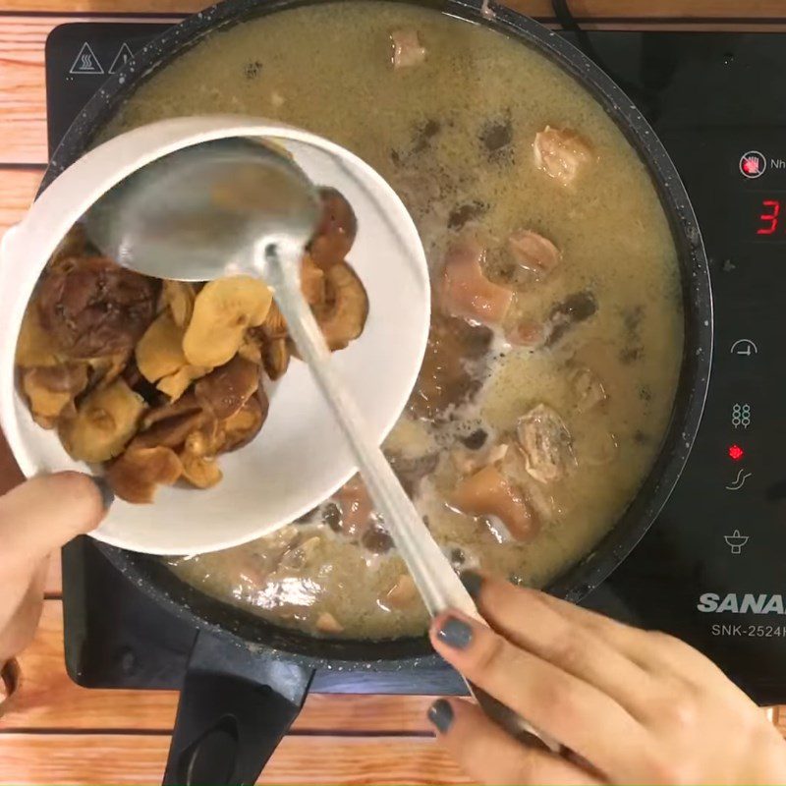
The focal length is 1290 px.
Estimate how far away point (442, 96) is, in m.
0.566
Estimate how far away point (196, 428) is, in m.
0.513
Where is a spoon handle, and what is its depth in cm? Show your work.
Pixel: (382, 479)
Edges: (268, 248), (551, 747)
Size in pixels = √((551 - 268)² + (747 - 248)²) = 574 px
Real size ≈ 20.5 cm
Distance = focal length · real size / size in pixels = 1290 · 20.5 / 574 = 46.1 cm
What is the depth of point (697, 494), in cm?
62.5
